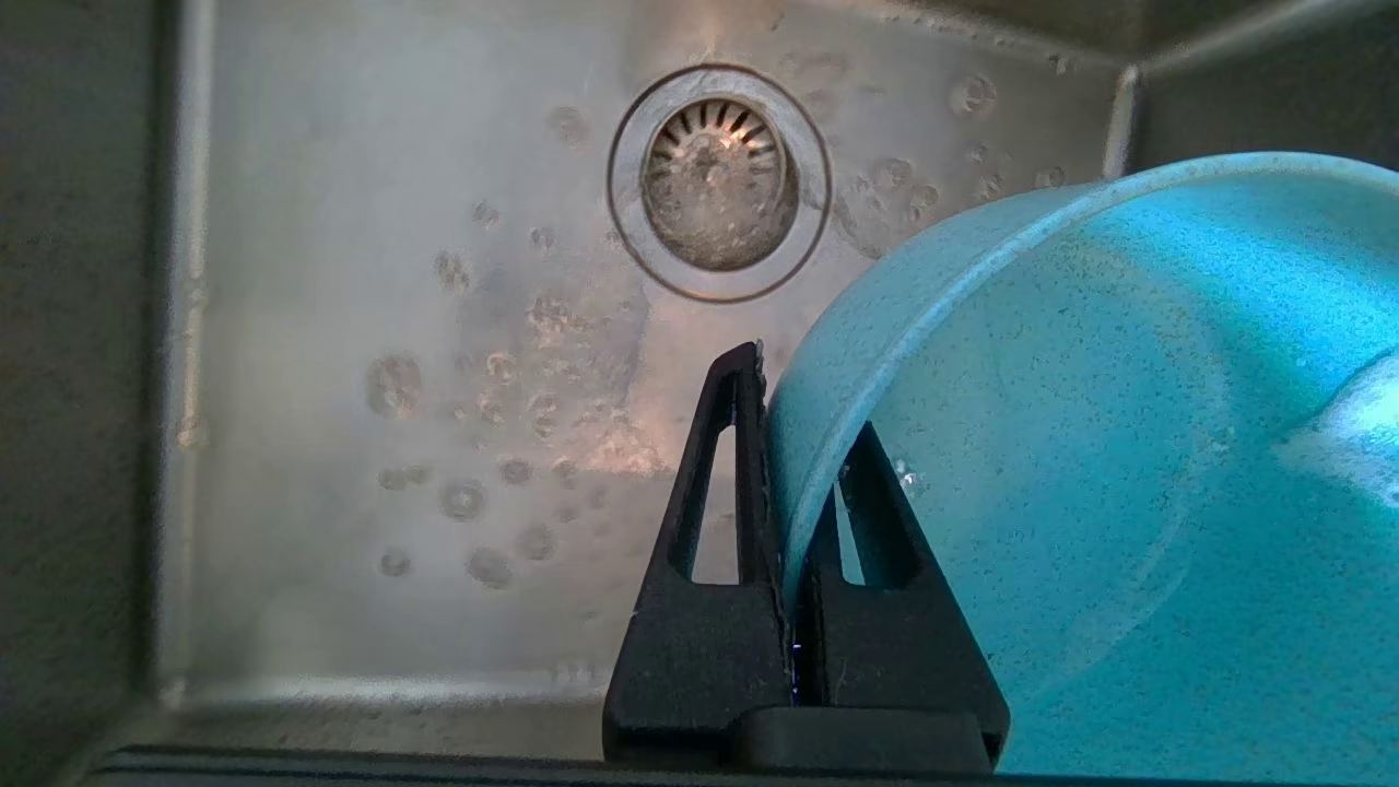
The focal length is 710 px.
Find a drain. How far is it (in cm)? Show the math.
Pixel: (716, 173)
Opposite edges: (719, 67), (719, 300)
Size in pixels = 300 − 67 = 233 px
Real size ≈ 11.1 cm
Distance from the camera = focal length × real size / size in pixels = 710 × 11.1 / 233 = 33.8 cm
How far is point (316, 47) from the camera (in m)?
0.30
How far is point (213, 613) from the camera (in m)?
0.30
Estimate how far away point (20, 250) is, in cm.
21.6
